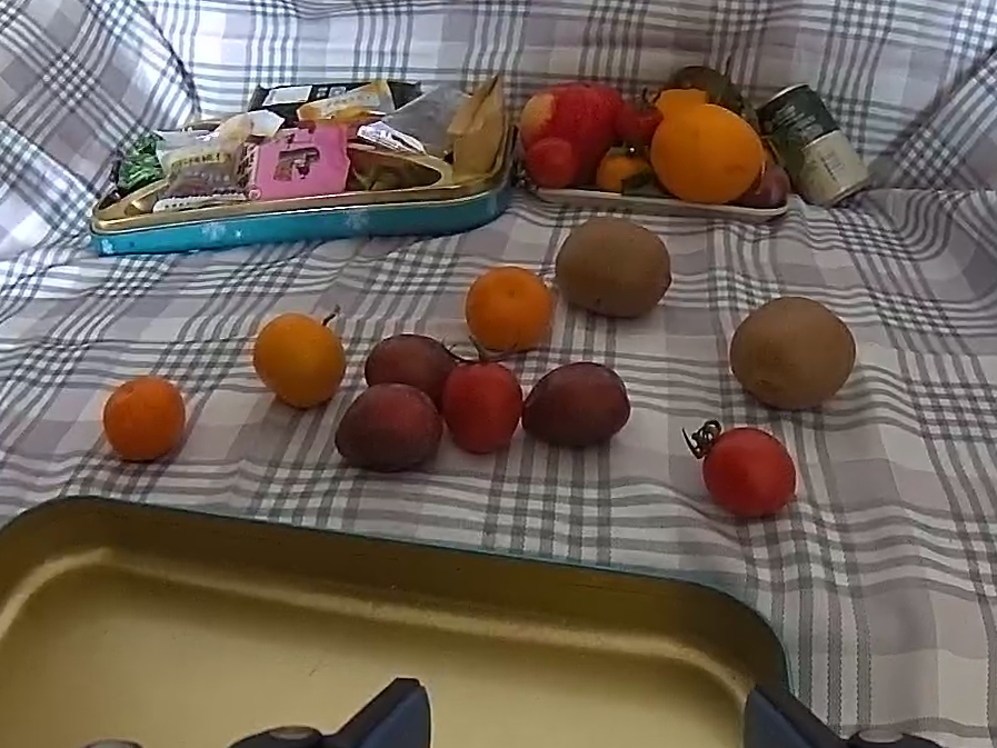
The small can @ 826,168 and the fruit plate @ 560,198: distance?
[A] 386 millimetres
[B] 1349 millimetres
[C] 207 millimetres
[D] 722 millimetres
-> [C] 207 millimetres
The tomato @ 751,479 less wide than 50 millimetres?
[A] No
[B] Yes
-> [B] Yes
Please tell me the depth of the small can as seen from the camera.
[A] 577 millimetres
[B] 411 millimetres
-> [A] 577 millimetres
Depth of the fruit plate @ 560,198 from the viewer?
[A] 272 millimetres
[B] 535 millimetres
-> [B] 535 millimetres
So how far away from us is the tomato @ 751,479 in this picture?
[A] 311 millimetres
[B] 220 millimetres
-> [A] 311 millimetres
